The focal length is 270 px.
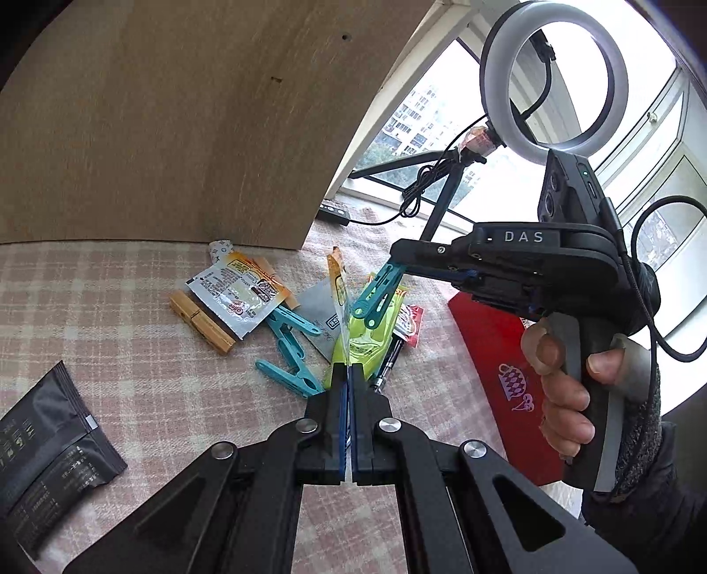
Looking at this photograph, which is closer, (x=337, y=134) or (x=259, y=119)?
(x=259, y=119)

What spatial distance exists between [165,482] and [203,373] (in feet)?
0.26

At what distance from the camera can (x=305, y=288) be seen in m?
0.25

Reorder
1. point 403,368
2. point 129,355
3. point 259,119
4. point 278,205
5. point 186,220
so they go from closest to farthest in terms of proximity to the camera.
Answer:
point 129,355 < point 259,119 < point 186,220 < point 278,205 < point 403,368

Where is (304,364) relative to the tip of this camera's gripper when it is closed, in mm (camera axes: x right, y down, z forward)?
(-35, 16, 77)

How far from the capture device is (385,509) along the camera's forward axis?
164 mm

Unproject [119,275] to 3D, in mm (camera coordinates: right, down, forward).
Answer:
(-178, -19, 154)

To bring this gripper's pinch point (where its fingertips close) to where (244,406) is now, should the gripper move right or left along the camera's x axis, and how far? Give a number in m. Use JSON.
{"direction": "left", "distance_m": 0.070}

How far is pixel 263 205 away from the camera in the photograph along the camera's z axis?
0.22 meters

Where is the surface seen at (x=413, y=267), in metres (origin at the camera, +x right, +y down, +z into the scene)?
(0.046, -0.023, 0.188)

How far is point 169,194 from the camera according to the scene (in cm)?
16.6

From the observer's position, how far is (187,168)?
160 millimetres

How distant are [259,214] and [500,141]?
29.5 cm

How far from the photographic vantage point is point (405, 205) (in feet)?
1.08

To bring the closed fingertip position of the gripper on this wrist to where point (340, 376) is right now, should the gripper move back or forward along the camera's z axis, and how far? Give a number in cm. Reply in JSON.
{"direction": "back", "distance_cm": 2.0}

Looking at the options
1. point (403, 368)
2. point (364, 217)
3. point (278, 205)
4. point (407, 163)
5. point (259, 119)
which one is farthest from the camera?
point (364, 217)

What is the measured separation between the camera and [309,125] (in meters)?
0.18

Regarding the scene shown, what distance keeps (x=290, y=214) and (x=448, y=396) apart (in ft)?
0.81

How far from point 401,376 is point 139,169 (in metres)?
0.29

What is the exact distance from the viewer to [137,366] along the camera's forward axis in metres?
0.13

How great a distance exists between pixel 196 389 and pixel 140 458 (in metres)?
0.06

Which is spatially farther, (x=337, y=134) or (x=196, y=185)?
(x=337, y=134)

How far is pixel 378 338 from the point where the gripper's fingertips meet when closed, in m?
0.10

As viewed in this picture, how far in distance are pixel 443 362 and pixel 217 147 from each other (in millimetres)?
310

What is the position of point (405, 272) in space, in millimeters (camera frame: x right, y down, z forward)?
(41, -20, 195)

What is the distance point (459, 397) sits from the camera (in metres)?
0.28

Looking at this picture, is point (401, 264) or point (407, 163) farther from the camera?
point (407, 163)
